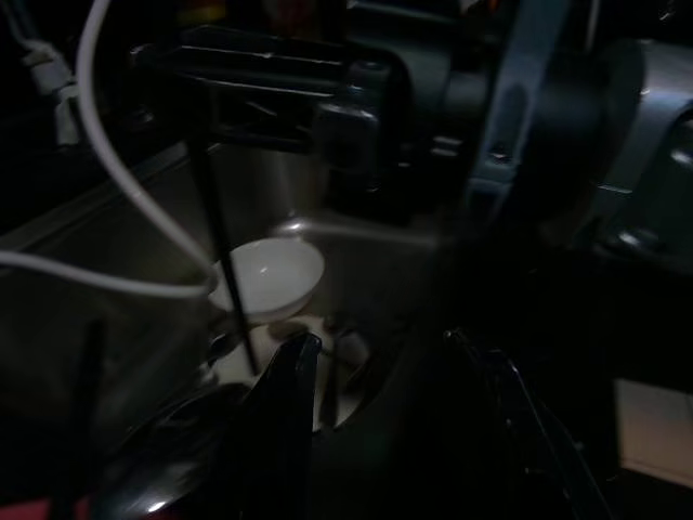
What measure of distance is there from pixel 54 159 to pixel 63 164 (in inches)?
0.63

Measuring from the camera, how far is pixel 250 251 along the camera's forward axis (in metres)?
0.572

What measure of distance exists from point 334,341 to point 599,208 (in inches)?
16.34

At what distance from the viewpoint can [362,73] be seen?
11.3cm

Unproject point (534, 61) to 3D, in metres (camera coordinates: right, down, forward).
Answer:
(0.045, -0.050, 0.105)

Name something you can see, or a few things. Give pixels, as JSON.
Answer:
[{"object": "chopstick", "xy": [221, 237]}]

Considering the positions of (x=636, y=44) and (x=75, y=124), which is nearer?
(x=636, y=44)

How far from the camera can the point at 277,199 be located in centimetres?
63.2

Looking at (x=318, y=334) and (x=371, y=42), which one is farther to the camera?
(x=318, y=334)

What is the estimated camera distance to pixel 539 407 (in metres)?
0.074

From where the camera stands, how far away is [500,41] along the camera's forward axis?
0.109 metres

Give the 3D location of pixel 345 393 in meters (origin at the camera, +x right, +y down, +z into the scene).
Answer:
(-0.004, 0.138, 0.460)

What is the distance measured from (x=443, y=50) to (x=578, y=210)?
0.058 m

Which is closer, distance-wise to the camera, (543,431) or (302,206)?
(543,431)

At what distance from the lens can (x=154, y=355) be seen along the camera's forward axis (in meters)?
0.472

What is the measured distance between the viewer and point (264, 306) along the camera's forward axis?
503 mm

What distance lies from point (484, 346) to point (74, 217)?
42.7cm

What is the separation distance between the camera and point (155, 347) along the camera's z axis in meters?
0.475
